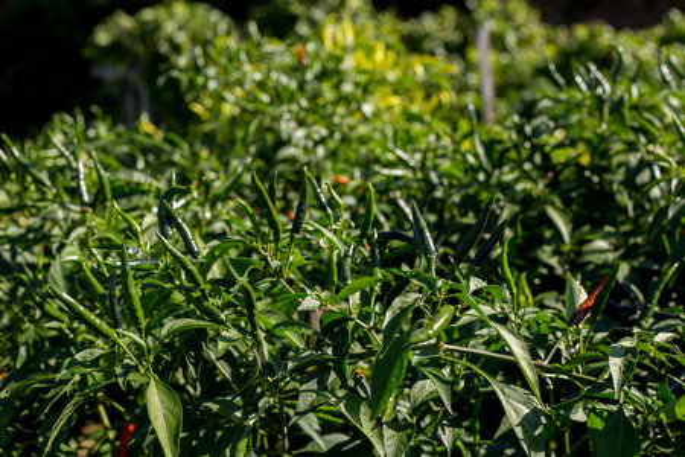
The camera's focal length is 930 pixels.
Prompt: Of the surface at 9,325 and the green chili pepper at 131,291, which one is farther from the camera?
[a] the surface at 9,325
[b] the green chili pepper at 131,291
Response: a

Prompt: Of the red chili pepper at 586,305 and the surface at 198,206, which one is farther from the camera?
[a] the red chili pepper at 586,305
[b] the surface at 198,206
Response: b

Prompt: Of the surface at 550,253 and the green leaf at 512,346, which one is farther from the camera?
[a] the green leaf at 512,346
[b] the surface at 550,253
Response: b

